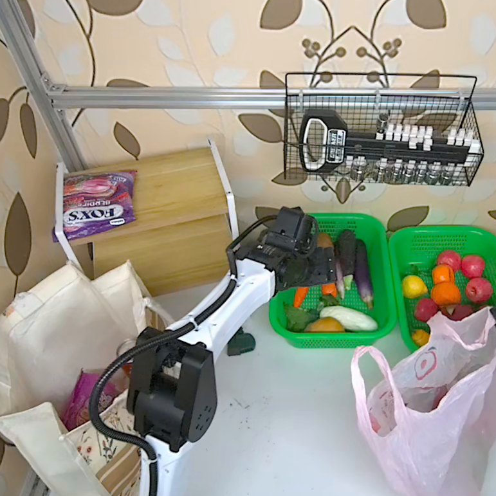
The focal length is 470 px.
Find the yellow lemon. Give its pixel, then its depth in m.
(413, 287), 1.080 m
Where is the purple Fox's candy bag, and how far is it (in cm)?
(96, 201), 81.4 cm
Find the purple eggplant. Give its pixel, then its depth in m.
(363, 275), 1.126 m
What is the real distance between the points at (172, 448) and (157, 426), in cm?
3.4
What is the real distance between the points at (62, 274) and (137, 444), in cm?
39.1
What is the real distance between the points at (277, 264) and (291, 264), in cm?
3.6
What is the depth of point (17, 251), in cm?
83.9
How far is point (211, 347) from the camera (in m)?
0.565
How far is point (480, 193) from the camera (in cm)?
112.2
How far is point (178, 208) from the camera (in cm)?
84.0
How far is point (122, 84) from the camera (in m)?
0.932
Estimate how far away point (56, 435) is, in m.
0.605
